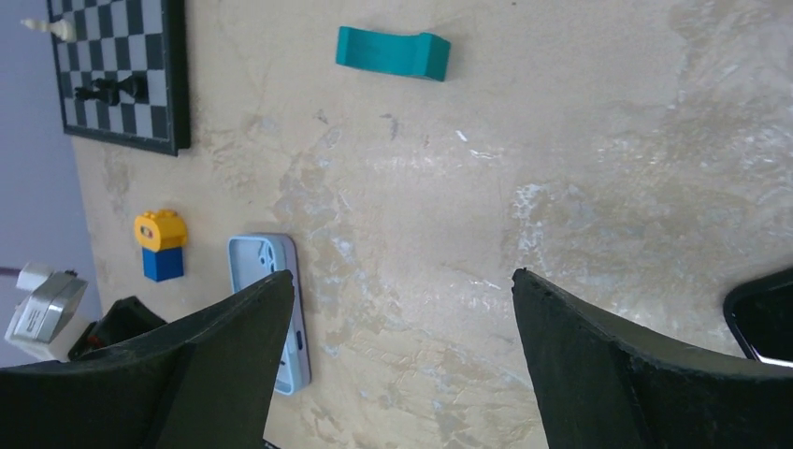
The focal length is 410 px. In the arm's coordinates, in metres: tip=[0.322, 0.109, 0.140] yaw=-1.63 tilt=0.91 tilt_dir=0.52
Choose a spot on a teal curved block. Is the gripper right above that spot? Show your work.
Teal curved block: at (370, 50)
Going straight down, the gripper lands at: (518, 256)
Offset right in the picture ≈ -0.096 m
Offset up in the picture ≈ 0.135 m
Picture right, in the arm's axes = (cos(yaw), sin(yaw)) = (cos(-1.63), sin(-1.63)) = (-0.059, -0.998)
Picture up, in the arm's axes = (-sin(yaw), cos(yaw)) = (0.998, -0.059)
Move = offset right · picture right + offset up · picture up = -0.096 · (-0.059, -0.998) + 0.135 · (0.998, -0.059) = (0.140, 0.088) m
New position = tip + move = (0.322, 0.109) + (0.140, 0.088) = (0.462, 0.197) m
Length of the move = √(0.140² + 0.088²) = 0.165 m
Lined up (within 0.02 m)? 0.165 ≥ 0.02, so no
